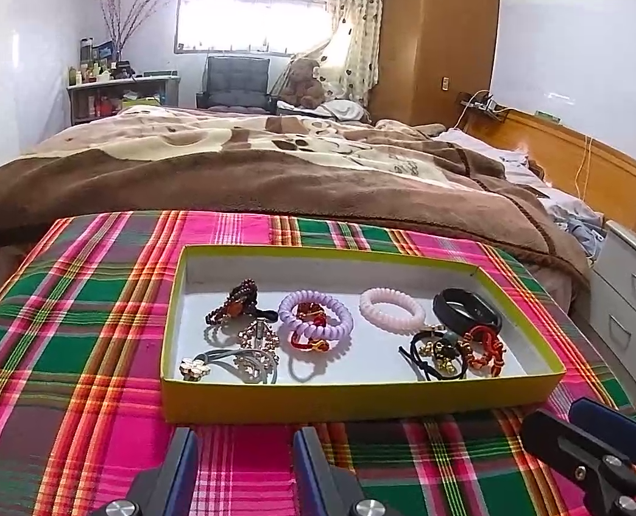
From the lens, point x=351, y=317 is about 270 mm away.
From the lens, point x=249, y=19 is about 2530 mm away.
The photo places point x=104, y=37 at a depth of 2195 mm.
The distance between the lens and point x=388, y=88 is 2487 mm.
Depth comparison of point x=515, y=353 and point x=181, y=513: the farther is point x=515, y=353.
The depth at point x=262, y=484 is 152 mm.
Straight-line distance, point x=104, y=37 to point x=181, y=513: 3194 mm.
